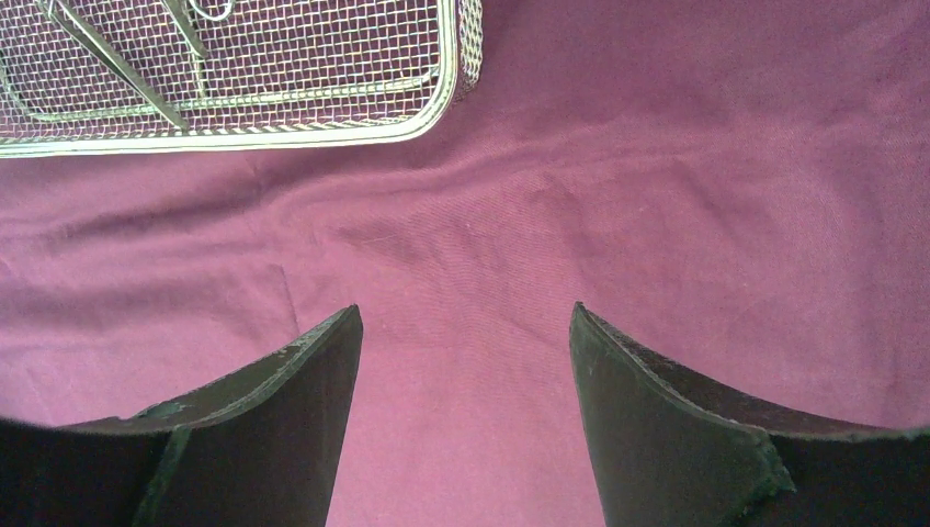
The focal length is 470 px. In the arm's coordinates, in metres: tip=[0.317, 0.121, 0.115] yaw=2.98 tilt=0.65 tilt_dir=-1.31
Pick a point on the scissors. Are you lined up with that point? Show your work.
Scissors: at (69, 21)
Where the gripper would land if it went straight down: (523, 239)
Error right in the picture ≈ -0.267 m
Error up in the picture ≈ 0.111 m
Picture right, in the arm's axes = (cos(yaw), sin(yaw)) = (cos(2.98), sin(2.98)) = (-0.987, 0.161)
Picture up, in the arm's axes = (-sin(yaw), cos(yaw)) = (-0.161, -0.987)
Move = error right × picture right + error up × picture up = -0.267 × (-0.987, 0.161) + 0.111 × (-0.161, -0.987) = (0.246, -0.153) m
Target = tip + move = (0.317, 0.121) + (0.246, -0.153) = (0.563, -0.032) m
Length of the move = √(0.246² + (-0.153)²) = 0.290 m
Lined up (within 0.02 m)? 0.290 ≥ 0.02, so no
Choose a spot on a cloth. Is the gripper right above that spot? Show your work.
Cloth: at (669, 175)
Where the gripper would land if it went straight down: (523, 239)
Error right in the picture ≈ 0.065 m
Error up in the picture ≈ 0.035 m
Picture right, in the arm's axes = (cos(yaw), sin(yaw)) = (cos(2.98), sin(2.98)) = (-0.987, 0.161)
Picture up, in the arm's axes = (-sin(yaw), cos(yaw)) = (-0.161, -0.987)
Move = error right × picture right + error up × picture up = 0.065 × (-0.987, 0.161) + 0.035 × (-0.161, -0.987) = (-0.070, -0.024) m
Target = tip + move = (0.317, 0.121) + (-0.070, -0.024) = (0.247, 0.097) m
Length of the move = √((-0.070)² + (-0.024)²) = 0.074 m
Lined up (within 0.02 m)? 0.074 ≥ 0.02, so no
